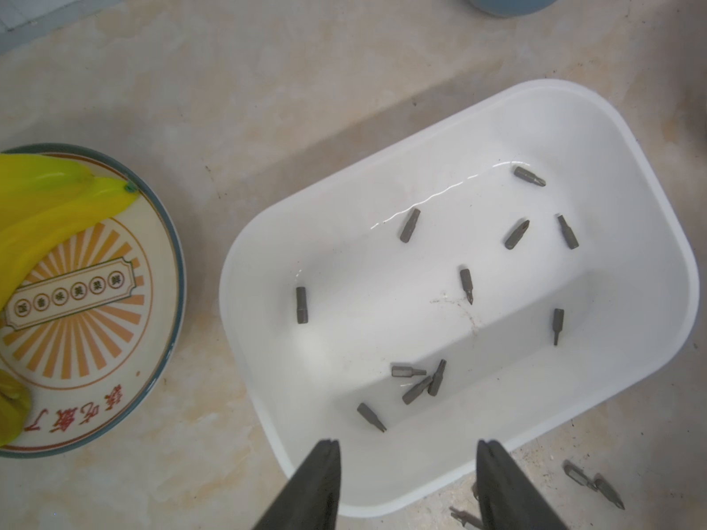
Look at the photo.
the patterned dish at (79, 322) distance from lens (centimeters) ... 21
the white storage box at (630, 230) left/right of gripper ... right
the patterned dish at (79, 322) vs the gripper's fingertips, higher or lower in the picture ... higher
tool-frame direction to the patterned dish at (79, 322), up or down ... down
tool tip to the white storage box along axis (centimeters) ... 10
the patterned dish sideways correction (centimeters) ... left 23
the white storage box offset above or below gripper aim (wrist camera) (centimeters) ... up 3
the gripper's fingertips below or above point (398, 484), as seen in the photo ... above
